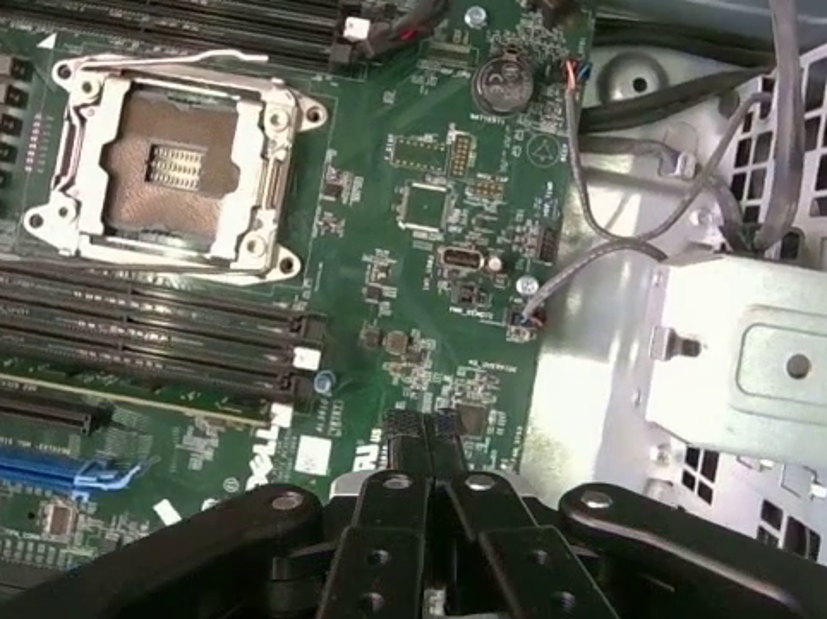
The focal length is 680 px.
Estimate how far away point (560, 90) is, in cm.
25.1
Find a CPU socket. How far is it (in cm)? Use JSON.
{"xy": [174, 158], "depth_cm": 24.7}
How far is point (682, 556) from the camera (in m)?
0.089
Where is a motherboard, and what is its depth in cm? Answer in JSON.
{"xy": [169, 235], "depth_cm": 24.6}
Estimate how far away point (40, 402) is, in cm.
23.9
